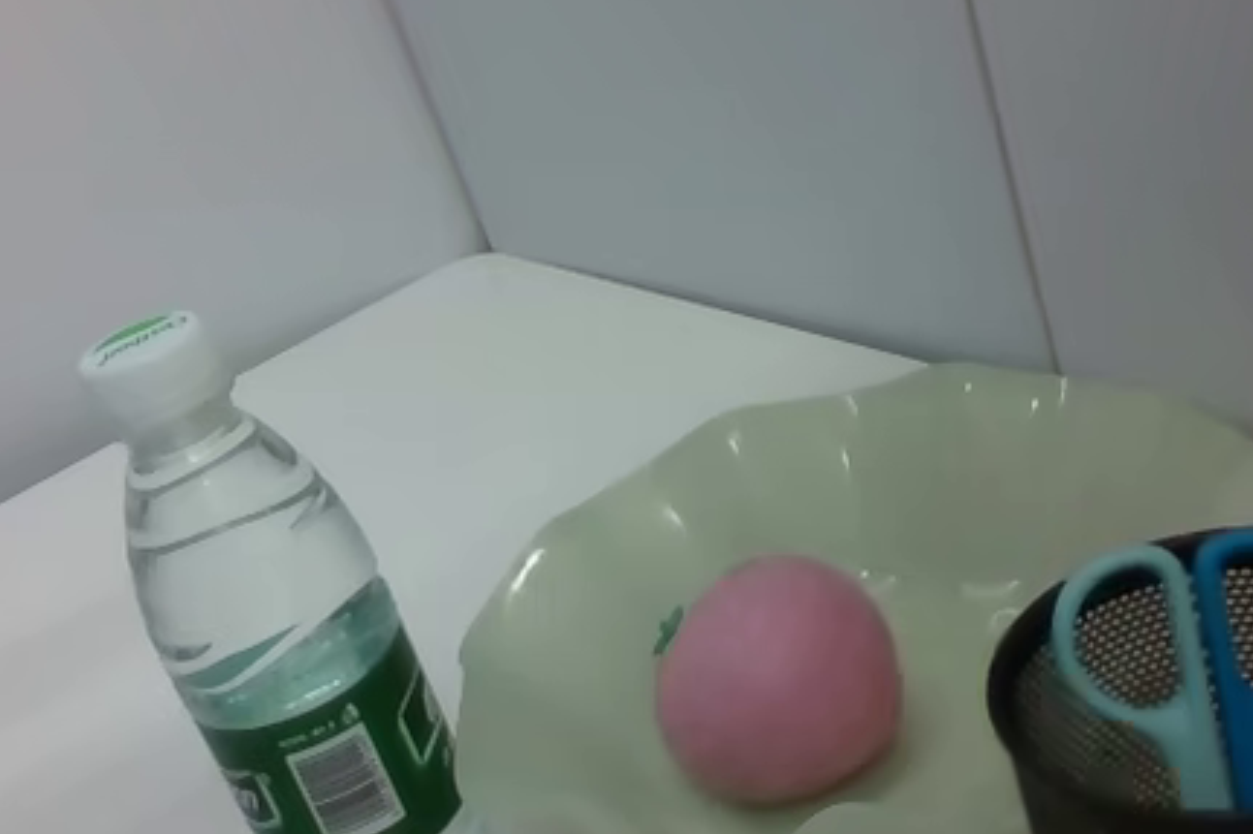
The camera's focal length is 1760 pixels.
farther from camera: the pale green fruit plate at pixel (995, 472) or the bottle at pixel (283, 678)? Tell me briefly.
Answer: I think the pale green fruit plate.
open gripper how much for the peach at pixel (771, 678)? No need to be exact. Tell me briefly.
Answer: Maybe 6 cm.
need distance the pale green fruit plate at pixel (995, 472) to the bottle at pixel (283, 678)
No need to be exact. Tell me briefly.
Answer: About 22 cm.
How much distance separates the camera from the peach at pixel (771, 678)? No need to be exact. Tell me briefly.
Answer: Approximately 44 cm.
